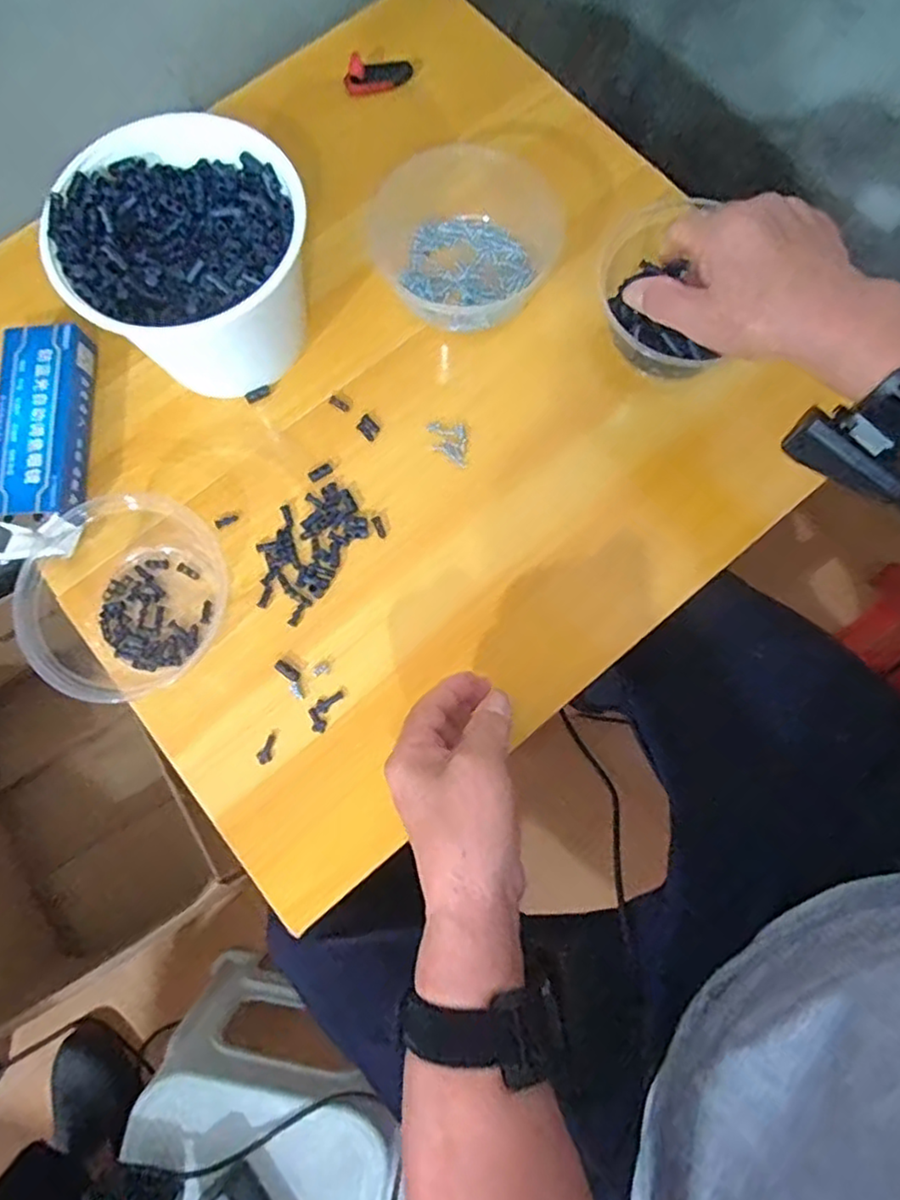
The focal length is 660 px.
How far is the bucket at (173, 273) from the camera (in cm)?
46.5
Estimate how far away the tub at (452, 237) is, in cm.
50.3
